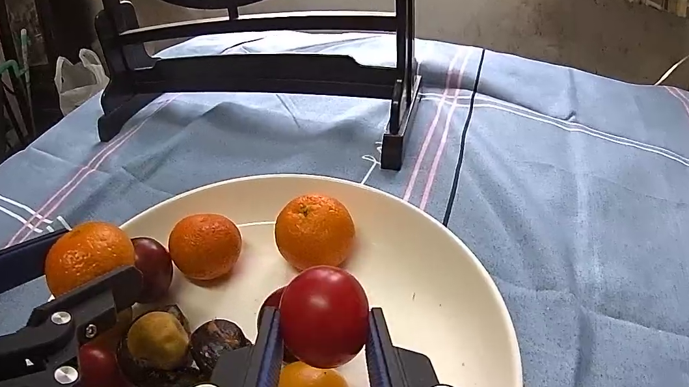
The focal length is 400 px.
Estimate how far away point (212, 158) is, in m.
0.36
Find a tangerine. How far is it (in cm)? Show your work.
Location: (312, 226)
Edge pixels: (274, 235), (354, 226)
Size in pixels = sqrt((354 - 274)^2 + (235 - 226)^2) = 81 px
Real size: about 4.5 cm
Distance from the camera = focal length * real size / size in pixels = 400 * 4.5 / 81 = 22.2 cm
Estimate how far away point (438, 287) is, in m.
0.21
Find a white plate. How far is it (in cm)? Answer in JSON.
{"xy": [438, 299], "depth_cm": 20.5}
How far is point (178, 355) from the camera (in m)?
0.16
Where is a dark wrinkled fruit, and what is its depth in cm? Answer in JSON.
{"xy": [215, 337], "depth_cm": 16.5}
